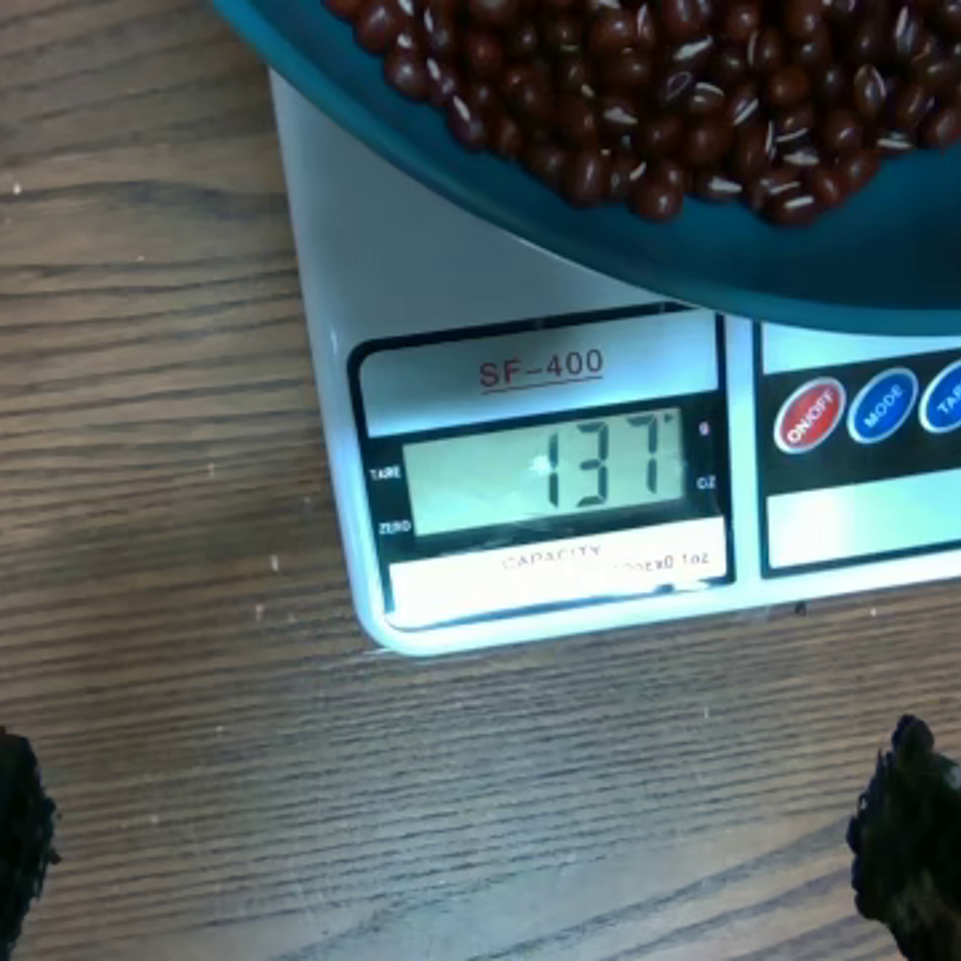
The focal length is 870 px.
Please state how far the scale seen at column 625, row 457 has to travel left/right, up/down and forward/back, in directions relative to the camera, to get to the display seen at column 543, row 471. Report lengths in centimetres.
Left by 1.6 centimeters, down by 0.3 centimeters and back by 0.1 centimeters
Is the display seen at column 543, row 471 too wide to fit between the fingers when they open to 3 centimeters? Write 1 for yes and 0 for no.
0
